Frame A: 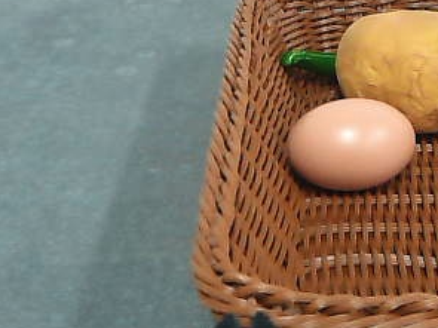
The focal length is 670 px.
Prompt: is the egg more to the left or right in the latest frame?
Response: Right.

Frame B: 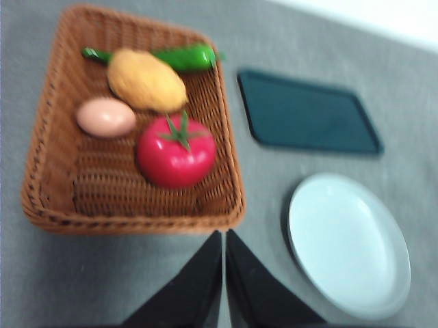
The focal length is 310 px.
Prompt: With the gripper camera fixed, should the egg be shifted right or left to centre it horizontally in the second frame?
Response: Right.

